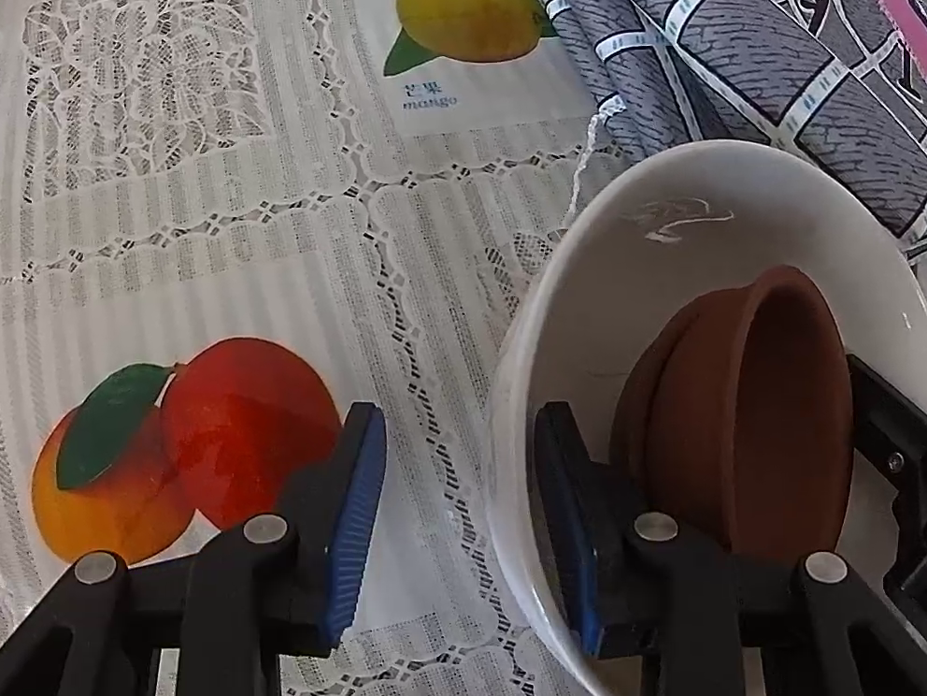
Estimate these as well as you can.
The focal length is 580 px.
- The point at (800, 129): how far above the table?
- Around 2.2 in
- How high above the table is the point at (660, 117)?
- Around 1.0 in
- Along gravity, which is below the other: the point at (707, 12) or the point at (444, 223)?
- The point at (444, 223)
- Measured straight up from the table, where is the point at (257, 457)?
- Around 0.0 in
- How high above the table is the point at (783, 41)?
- Around 2.4 in
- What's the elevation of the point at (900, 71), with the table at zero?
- Around 1.3 in
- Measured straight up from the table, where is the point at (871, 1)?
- Around 1.7 in
